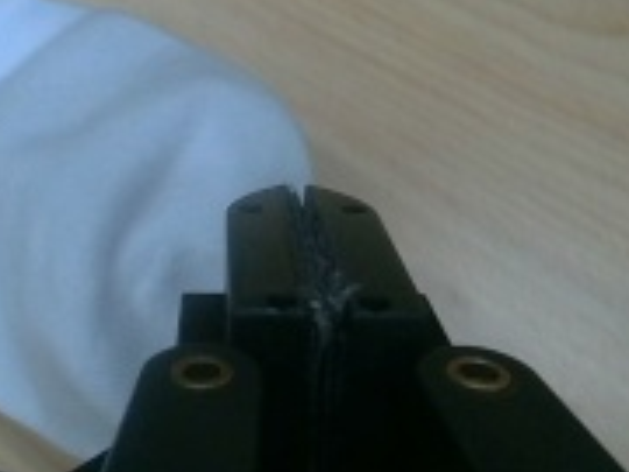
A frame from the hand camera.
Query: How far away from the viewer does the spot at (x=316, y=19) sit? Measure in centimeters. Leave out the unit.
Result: 17.9
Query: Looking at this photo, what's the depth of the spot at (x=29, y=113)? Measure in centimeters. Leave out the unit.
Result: 14.8
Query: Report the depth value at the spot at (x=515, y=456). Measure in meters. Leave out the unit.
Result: 0.064
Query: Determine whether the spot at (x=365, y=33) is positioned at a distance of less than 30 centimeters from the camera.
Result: yes
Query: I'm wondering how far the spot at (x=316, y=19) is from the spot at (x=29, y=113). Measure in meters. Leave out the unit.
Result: 0.071
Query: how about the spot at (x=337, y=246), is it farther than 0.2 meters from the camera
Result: no
